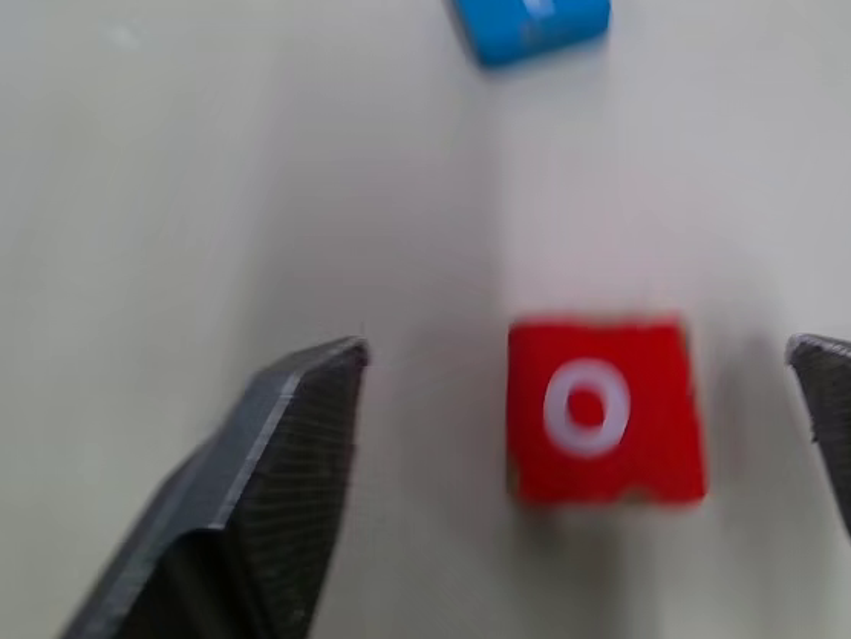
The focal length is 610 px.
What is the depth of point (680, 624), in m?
0.096
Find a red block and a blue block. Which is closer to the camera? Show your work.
Red block: pixel (603, 429), depth ≈ 9.4 cm
Blue block: pixel (525, 6), depth ≈ 13.6 cm
Compare the depths: 9.4 < 13.6
Closer: red block
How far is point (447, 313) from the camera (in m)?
0.117
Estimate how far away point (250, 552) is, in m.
0.061
